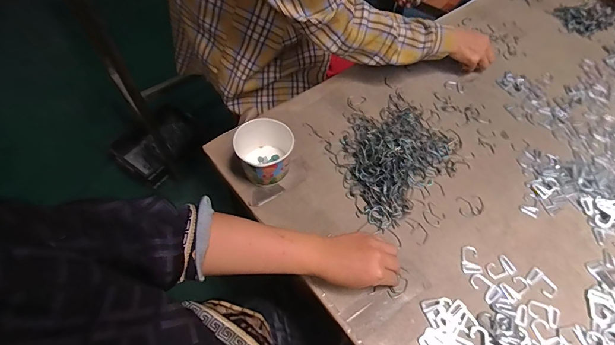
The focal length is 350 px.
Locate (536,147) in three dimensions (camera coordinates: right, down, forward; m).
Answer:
(0.432, -0.047, 0.662)

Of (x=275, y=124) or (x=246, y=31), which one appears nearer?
(x=275, y=124)

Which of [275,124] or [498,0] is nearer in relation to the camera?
[275,124]

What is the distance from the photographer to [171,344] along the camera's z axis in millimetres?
288

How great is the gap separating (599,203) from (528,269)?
189 millimetres

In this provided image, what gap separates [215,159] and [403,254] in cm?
36.1

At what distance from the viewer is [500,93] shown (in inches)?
29.54

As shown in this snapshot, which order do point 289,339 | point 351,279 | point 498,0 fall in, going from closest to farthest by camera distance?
1. point 351,279
2. point 289,339
3. point 498,0

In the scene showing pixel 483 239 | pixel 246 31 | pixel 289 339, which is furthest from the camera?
pixel 246 31

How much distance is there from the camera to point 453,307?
1.617 ft

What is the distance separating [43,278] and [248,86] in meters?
0.64

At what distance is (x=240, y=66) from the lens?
30.09 inches

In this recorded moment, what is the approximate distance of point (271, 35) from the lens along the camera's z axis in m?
0.72

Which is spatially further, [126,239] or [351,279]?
[351,279]

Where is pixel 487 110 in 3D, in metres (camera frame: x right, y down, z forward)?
(0.368, -0.127, 0.718)

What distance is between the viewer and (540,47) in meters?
0.85

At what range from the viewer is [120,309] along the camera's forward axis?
10.18 inches

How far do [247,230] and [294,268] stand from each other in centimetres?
7.6

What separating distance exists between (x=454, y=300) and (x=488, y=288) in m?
0.06

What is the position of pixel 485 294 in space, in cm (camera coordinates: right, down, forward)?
(25.5, 17.6, 50.5)

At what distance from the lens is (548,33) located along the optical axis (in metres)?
0.88

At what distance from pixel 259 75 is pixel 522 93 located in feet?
1.84

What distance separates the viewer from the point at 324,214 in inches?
22.57
